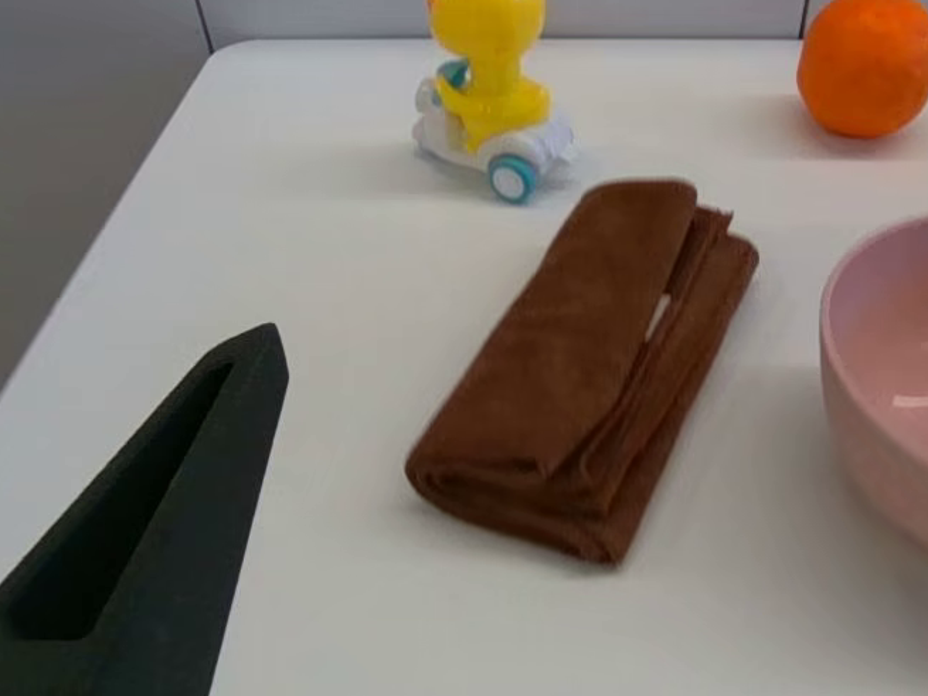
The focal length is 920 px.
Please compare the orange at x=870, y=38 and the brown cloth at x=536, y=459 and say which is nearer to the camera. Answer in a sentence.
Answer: Depth-wise, of the orange at x=870, y=38 and the brown cloth at x=536, y=459, the nearer is the brown cloth.
